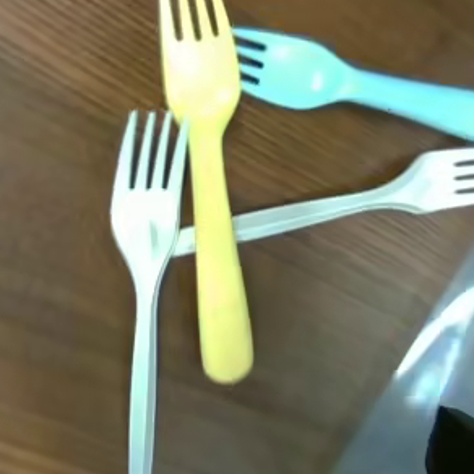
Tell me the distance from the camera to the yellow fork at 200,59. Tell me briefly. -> 17.6 centimeters from the camera.
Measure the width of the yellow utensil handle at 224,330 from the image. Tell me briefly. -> Somewhere near 1.6 centimeters.
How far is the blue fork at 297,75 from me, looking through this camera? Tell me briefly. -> 19.9 centimeters, roughly.
